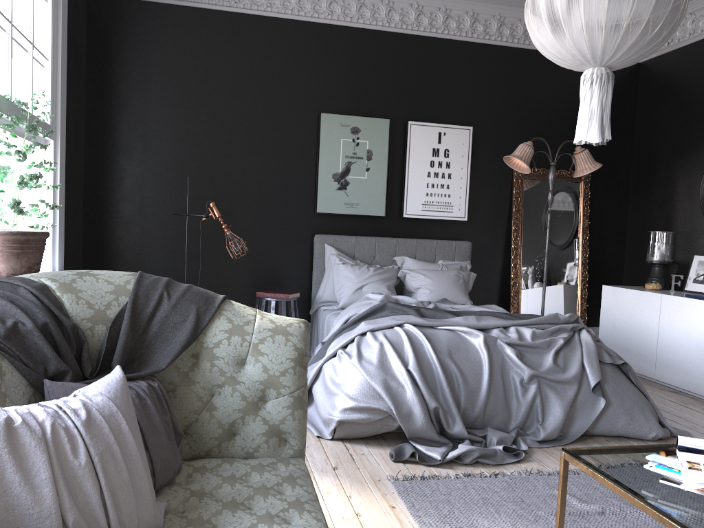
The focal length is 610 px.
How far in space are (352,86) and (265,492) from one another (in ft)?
17.4

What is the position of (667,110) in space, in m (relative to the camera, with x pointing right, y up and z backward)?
(3.53, 1.86, -6.82)

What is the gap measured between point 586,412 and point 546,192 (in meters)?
3.57

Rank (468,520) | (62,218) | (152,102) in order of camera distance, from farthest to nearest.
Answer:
(152,102) → (62,218) → (468,520)

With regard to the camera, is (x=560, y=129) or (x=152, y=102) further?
(x=560, y=129)

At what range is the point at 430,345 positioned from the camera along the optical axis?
4092 mm

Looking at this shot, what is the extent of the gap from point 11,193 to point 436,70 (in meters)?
4.44

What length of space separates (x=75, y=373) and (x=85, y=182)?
4.55 m

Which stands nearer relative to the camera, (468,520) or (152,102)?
(468,520)

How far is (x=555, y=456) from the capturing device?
382cm

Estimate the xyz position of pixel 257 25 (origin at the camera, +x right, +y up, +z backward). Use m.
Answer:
(-0.98, 2.59, -6.29)

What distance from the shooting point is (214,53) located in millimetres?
6216

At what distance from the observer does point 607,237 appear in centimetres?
738

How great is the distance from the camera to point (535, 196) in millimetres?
7071

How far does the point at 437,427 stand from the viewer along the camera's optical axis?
3.86 m

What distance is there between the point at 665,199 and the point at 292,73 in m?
4.34

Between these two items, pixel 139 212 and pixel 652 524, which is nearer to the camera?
pixel 652 524

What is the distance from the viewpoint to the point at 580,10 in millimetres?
2875

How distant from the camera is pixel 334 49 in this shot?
6.48m

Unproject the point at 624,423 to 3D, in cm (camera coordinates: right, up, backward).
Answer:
(186, -101, -416)

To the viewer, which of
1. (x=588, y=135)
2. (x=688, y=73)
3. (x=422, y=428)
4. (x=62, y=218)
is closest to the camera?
(x=588, y=135)

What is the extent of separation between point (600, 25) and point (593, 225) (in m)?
4.81

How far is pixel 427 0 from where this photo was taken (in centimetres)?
656
